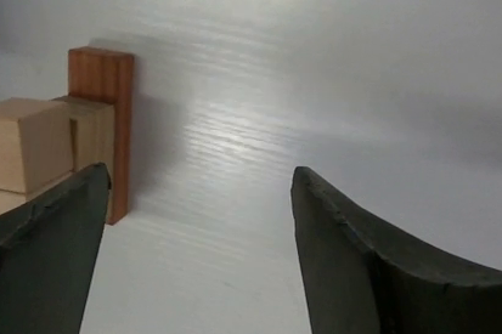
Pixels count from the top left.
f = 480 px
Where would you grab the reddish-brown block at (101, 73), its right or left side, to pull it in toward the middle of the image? right
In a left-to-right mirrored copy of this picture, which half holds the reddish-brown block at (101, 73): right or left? right
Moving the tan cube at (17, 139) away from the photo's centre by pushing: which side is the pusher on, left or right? right
